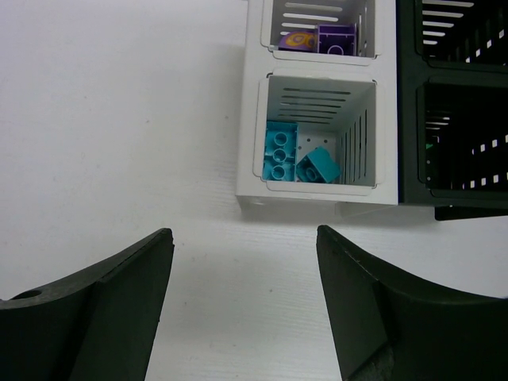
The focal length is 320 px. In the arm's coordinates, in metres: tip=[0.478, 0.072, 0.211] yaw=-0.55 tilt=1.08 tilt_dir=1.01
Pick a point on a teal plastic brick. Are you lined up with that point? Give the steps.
Teal plastic brick: pixel (316, 167)
Spot straight below the gripper: (246, 246)
Offset right in the picture ≈ 0.062 m
Offset up in the picture ≈ 0.066 m
Picture right, in the arm's axes = (cos(yaw), sin(yaw)) = (cos(-0.55), sin(-0.55)) = (0.853, -0.523)
Picture up, in the arm's axes = (-sin(yaw), cos(yaw)) = (0.523, 0.853)
Move = offset right × picture right + offset up × picture up = 0.062 × (0.853, -0.523) + 0.066 × (0.523, 0.853) = (0.087, 0.024) m
Goal = tip + move = (0.478, 0.072) + (0.087, 0.024) = (0.565, 0.096) m
Distance to move = √(0.087² + 0.024²) = 0.090 m
Lined up (within 0.02 m)? 0.090 ≥ 0.02, so no
